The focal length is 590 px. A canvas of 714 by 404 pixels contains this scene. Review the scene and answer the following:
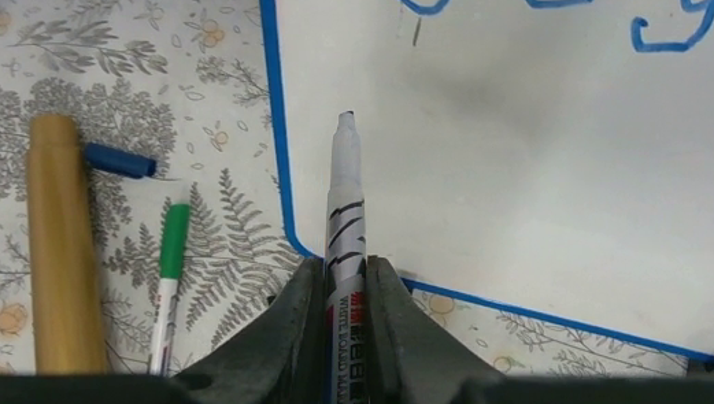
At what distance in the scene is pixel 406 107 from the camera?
215 millimetres

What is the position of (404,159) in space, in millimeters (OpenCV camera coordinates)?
(19, -17, 233)

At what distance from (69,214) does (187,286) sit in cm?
7.5

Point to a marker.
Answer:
[343,174]

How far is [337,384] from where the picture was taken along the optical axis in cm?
11.5

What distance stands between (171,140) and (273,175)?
67 mm

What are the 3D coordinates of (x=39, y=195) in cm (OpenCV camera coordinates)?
(-17.5, -0.4, 32.1)

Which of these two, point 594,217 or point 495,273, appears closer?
point 594,217

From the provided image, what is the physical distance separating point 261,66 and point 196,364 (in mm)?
287

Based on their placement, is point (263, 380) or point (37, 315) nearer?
point (263, 380)

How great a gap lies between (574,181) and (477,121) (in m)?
0.044

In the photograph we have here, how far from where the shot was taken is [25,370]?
1.089ft

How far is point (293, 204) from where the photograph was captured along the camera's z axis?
0.275 metres

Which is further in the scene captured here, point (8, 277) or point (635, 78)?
point (8, 277)

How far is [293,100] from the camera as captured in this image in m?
0.227

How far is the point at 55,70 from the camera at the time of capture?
0.366 m

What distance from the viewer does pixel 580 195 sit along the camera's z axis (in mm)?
222

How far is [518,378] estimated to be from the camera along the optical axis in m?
0.035
